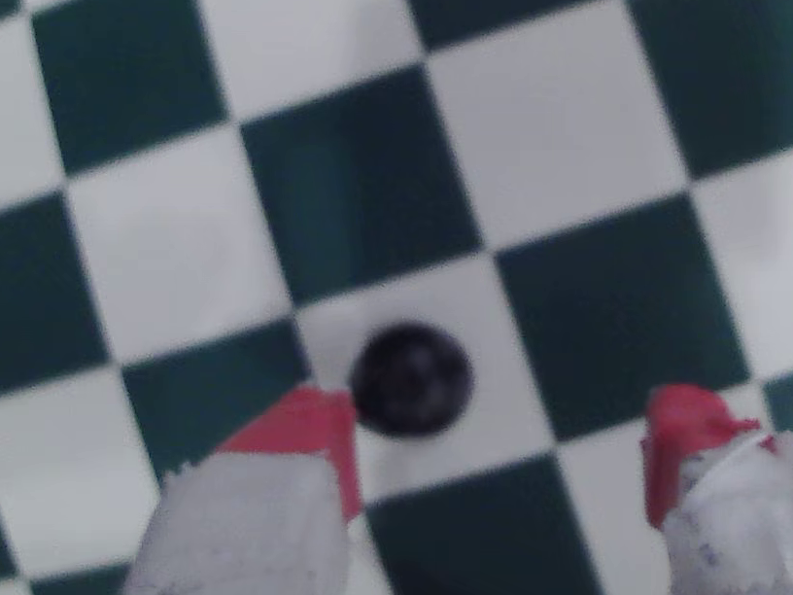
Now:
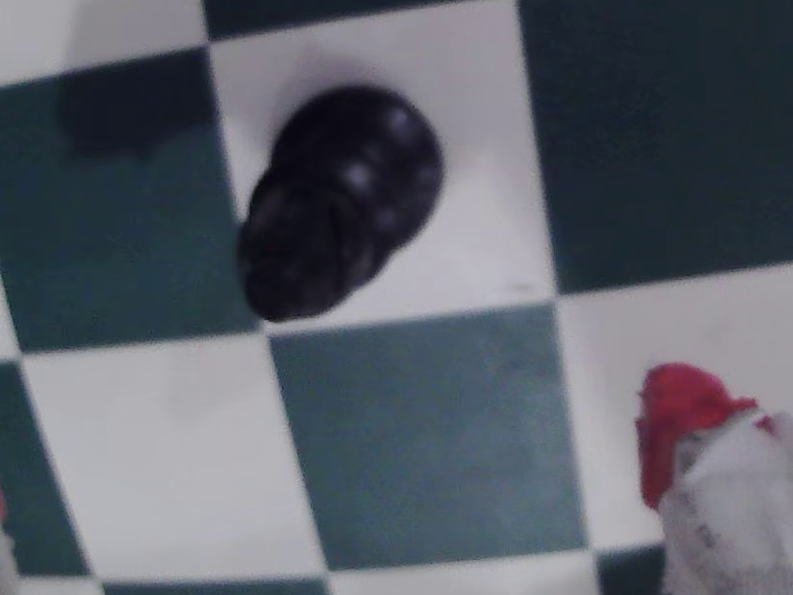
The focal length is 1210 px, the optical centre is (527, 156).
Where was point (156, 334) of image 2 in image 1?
[48, 390]
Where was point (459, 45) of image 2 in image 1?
[203, 173]
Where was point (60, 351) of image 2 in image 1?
out of view
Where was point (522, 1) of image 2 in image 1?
[236, 140]
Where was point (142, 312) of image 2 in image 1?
[38, 376]
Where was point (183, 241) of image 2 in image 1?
[58, 323]
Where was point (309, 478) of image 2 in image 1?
[151, 483]
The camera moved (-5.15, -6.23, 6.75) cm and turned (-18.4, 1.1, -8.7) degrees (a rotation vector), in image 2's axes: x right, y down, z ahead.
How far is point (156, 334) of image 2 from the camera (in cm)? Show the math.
Match in image 1: (48, 390)
Lens distortion: too large to triangulate
Depth ≈ 14.9 cm
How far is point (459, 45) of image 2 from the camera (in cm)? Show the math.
Match in image 1: (203, 173)
Lens distortion: too large to triangulate
Depth ≈ 13.9 cm
